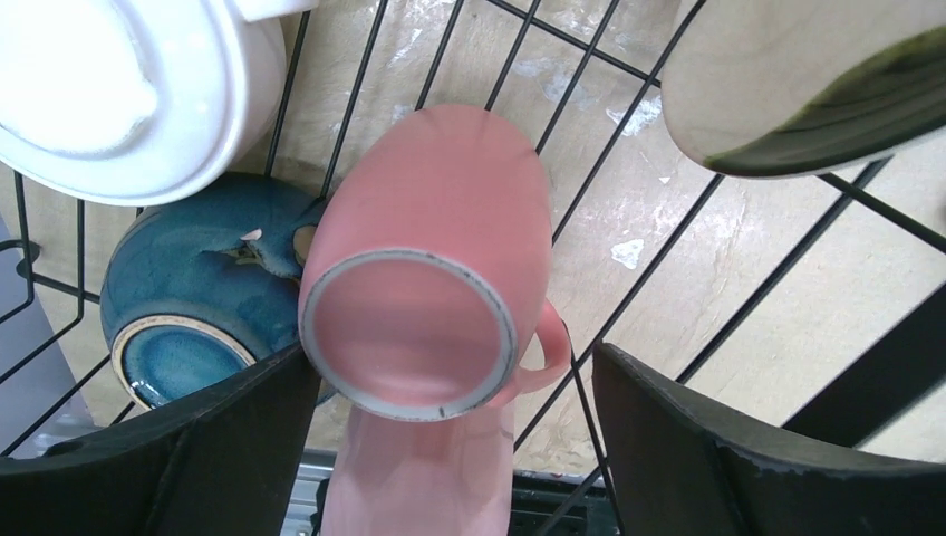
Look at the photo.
Does reaching the teal bowl located at (184,302) mean moving the hand left or right? Answer in a sentence. Answer: The teal bowl located at (184,302) lies to the gripper's left.
Along the tool's pointing axis, how far past the tip is the teal bowl located at (184,302)? Answer in a sentence. Answer: The along-axis distance from the fingertips to the teal bowl located at (184,302) works out to 2.7 cm.
In gripper-forward terms, how far away is the cream plate located at (782,78) from the tips? Answer in a sentence. Answer: The forward offset of the cream plate located at (782,78) from the gripper's fingertips along the approach axis is 5.9 cm.
In which direction and by how much should the end effector translate sideways to align with the pink mug located at (430,246)? Answer in a sentence. Answer: Relative to the jaws, the side-to-side position of the pink mug located at (430,246) is 0.4 cm to the left.
Horizontal alignment with the white cup located at (105,89) requires moving which way, left or right? Answer in a sentence. Answer: To grasp the white cup located at (105,89), the jaws have to slide left.
so is the rack located at (658,262) left of the tool tip or what Answer: No
The gripper must shift which way to line up with the cream plate located at (782,78), left or right? Answer in a sentence. Answer: To grasp the cream plate located at (782,78), the jaws have to slide right.
How far must I push the gripper forward so the fingertips line up with the white cup located at (105,89)? Answer in a sentence. Answer: The forward distance from the fingertips along the gripper's axis to the white cup located at (105,89) is 5.9 cm.
